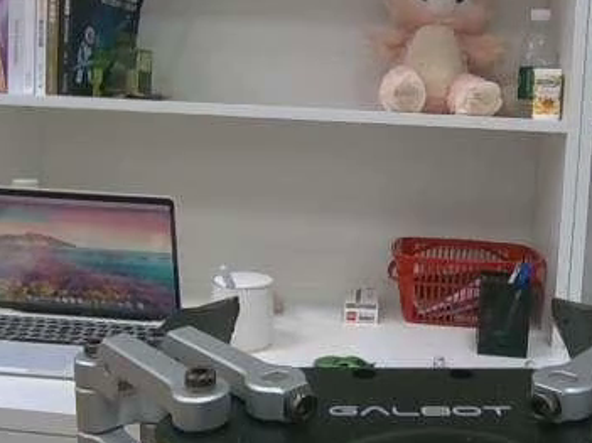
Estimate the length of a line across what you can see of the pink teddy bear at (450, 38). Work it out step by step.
Actual size ≈ 19.8 cm
Endpoints: (380, 37), (500, 40)
Apparent size = √((500 − 380)² + (40 − 37)²) = 120 px
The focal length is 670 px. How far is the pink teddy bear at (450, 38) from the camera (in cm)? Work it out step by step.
Depth = focal length × actual size ÷ apparent size = 670 × 19.8 ÷ 120 = 110.5 cm
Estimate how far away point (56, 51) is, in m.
1.078
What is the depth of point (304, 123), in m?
1.227
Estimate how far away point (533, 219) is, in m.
1.205
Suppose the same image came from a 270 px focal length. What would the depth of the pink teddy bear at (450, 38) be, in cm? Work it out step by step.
Depth = focal length × actual size ÷ apparent size = 270 × 19.8 ÷ 120 = 44.5 cm
